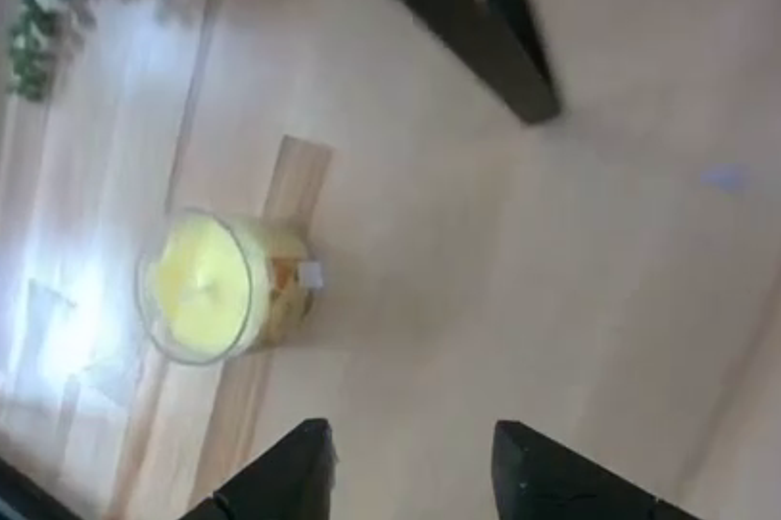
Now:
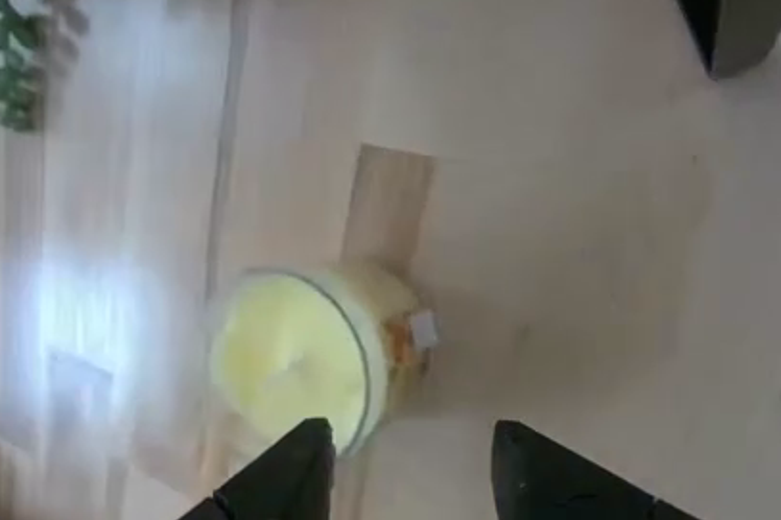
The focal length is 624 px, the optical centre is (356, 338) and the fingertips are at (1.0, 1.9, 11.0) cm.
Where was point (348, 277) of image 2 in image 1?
[252, 223]
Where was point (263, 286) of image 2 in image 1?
[191, 226]
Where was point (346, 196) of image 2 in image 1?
[269, 173]
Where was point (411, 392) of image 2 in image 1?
[295, 321]
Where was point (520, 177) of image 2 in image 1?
[390, 169]
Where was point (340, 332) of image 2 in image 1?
[237, 262]
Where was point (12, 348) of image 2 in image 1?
out of view
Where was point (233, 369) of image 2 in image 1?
[163, 288]
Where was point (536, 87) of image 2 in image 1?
[406, 107]
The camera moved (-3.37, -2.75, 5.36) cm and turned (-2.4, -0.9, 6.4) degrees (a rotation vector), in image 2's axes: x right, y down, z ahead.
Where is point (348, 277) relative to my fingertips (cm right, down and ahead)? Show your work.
Same point in image 1: (252, 223)
Lens distortion: small
Corrected for the turn = (252, 223) rotated by (2.4, 0.9, -6.4) degrees = (248, 208)
Shift in x = 248 - 348 = -100 px
Pixels from centre = 248 - 356 = -108 px
Depth = (focal length * move right - pixels from centre * move ahead) / shift = (624 * (-3.37) - (-108) * 5.36) / (-100) = (-2102.88 - (-578.88)) / (-100) = -1524 / (-100) = 15.2 cm
Right of the camera = (x - centre x) * depth / focal length = (348 - 356) * 15.2 / 624 = -0.2 cm
Down from the camera = (y - centre y) * depth / focal length = (277 - 338) * 15.2 / 624 = -1.5 cm
Offset = (right, down, depth) - fingertips = (-0.2, -1.5, 15.2) - (1.0, 1.9, 11.0) = (-1.2, -3.4, 4.2) cm
Between the fingers? no
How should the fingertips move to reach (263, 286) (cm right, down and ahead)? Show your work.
Same point in image 1: (191, 226)
Lens distortion: small
Corrected for the turn = (191, 226) rotated by (2.4, 0.9, -6.4) degrees = (187, 218)
Shift in x = 187 - 263 = -76 px
Pixels from centre = 187 - 356 = -169 px
Depth = (focal length * move right - pixels from centre * move ahead) / shift = (624 * (-3.37) - (-169) * 5.36) / (-76) = (-2102.88 - (-905.84)) / (-76) = -1197.04 / (-76) = 15.8 cm
Right of the camera = (x - centre x) * depth / focal length = (263 - 356) * 15.8 / 624 = -2.4 cm
Down from the camera = (y - centre y) * depth / focal length = (286 - 338) * 15.8 / 624 = -1.3 cm
Offset = (right, down, depth) - fingertips = (-2.4, -1.3, 15.8) - (1.0, 1.9, 11.0) = (-3.4, -3.2, 4.8) cm
Between the fingers? no
